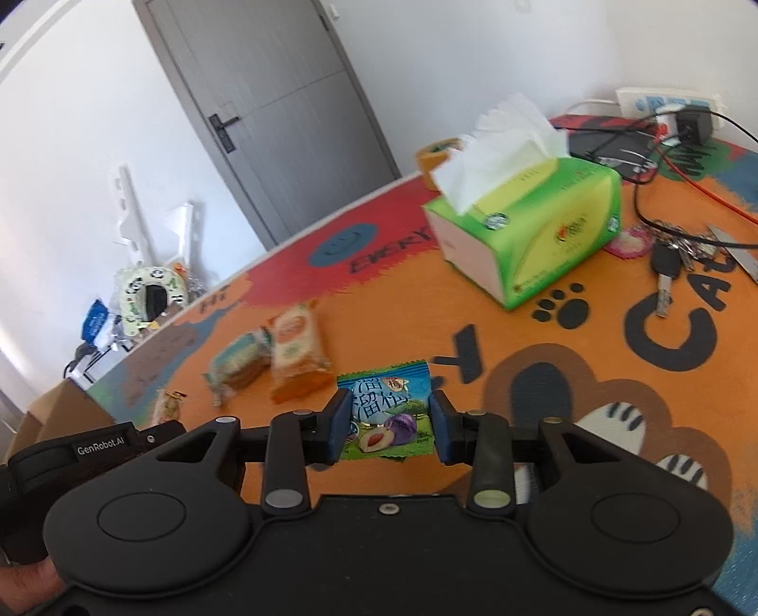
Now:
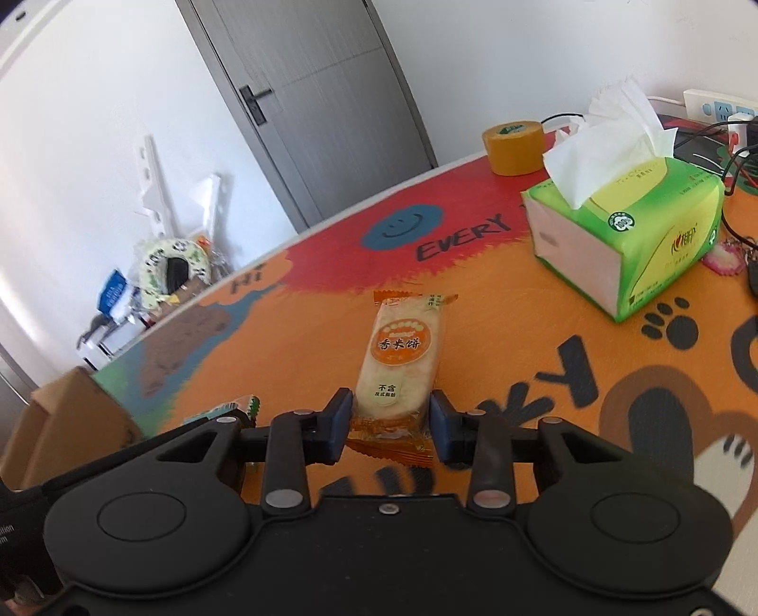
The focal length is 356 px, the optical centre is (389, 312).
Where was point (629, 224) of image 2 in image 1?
[503, 223]
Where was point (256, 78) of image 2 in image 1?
[223, 106]
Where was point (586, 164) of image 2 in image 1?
[471, 176]
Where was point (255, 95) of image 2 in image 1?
[223, 123]
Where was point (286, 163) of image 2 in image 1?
[256, 188]
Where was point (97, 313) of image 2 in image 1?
[82, 342]
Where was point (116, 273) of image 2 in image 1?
[98, 302]
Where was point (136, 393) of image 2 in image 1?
[120, 404]
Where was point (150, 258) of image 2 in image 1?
[130, 287]
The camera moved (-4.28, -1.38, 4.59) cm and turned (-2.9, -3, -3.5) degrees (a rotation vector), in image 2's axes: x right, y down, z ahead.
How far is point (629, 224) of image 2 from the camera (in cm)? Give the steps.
Same point in image 1: (503, 223)
Lens distortion: too large to triangulate
Estimated depth ≈ 15.0 cm
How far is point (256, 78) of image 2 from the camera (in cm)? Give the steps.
Same point in image 1: (223, 106)
Lens distortion: too large to triangulate
Estimated depth ≈ 133.6 cm
